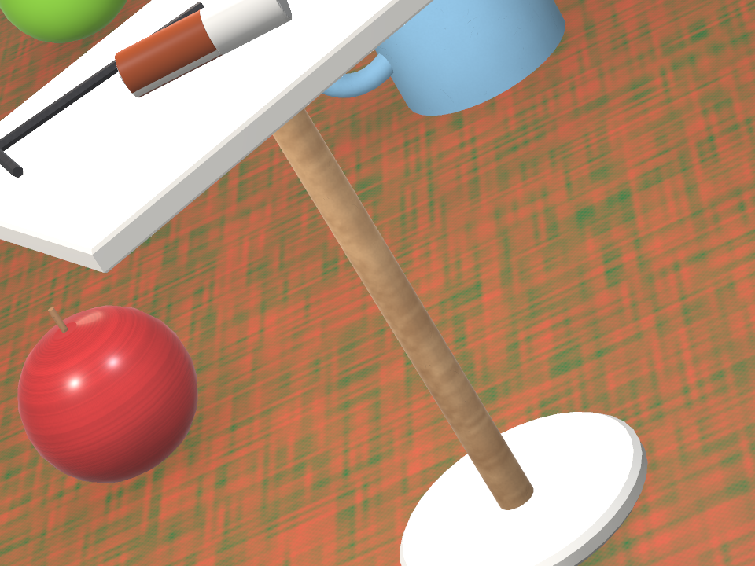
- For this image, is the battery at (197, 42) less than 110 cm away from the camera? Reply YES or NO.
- YES
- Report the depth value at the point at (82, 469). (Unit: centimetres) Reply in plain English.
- Around 105.0 cm.
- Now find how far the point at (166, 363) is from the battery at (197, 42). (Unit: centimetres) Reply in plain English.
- Best guess: 25.2 cm.
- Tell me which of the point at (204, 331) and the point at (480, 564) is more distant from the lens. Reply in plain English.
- The point at (204, 331) is the farther one.
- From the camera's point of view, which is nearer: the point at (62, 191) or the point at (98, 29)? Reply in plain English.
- That's the point at (62, 191).
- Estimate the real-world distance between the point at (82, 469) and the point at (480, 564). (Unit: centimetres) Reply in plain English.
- About 20.8 cm, straight-line.
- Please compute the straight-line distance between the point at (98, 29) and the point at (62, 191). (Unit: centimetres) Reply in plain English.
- Somewhere around 68.8 cm.
